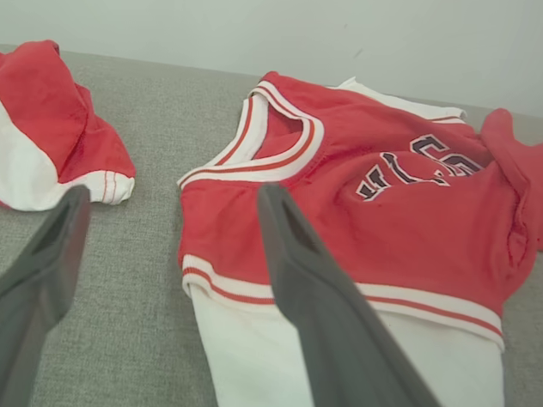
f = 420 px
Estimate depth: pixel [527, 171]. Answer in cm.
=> About 30.2 cm.
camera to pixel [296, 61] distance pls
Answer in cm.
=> About 62.6 cm.
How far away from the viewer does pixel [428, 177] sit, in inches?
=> About 12.0 in.
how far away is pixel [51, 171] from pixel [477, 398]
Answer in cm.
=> About 22.5 cm.
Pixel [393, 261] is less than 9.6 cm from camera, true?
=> No.
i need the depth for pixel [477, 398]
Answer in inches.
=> About 7.8 in.
